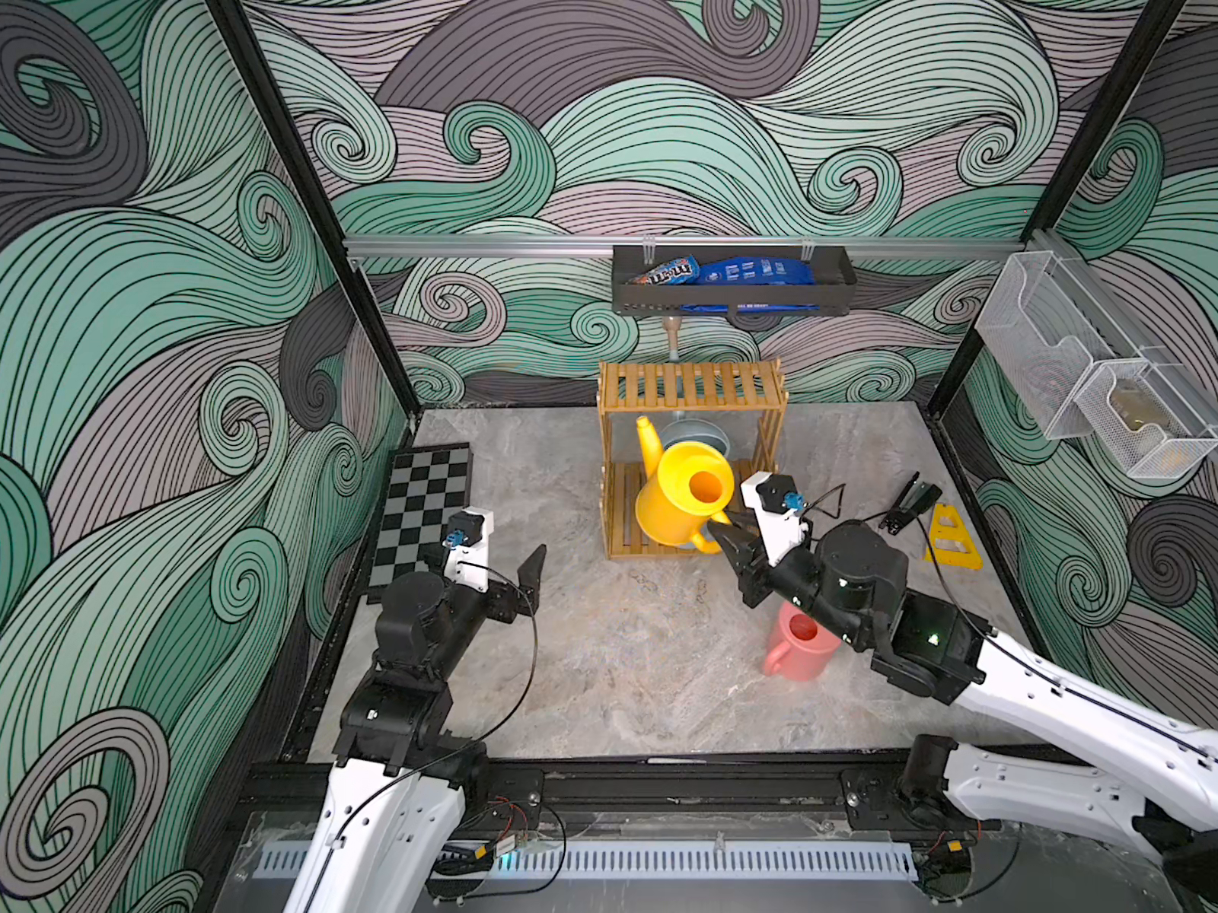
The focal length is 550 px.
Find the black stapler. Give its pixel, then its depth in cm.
(921, 496), 105.0 cm
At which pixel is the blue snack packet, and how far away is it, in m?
(798, 271), 0.942 m
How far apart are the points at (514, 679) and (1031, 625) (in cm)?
88.4
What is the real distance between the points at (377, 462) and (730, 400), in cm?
74.7
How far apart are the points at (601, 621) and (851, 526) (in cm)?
52.9
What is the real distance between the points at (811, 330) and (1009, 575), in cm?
59.4
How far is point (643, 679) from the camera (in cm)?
85.7
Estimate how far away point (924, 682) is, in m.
0.47
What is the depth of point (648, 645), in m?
0.89
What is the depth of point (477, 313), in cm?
109.9
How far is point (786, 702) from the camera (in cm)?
83.4
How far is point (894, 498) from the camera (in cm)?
106.9
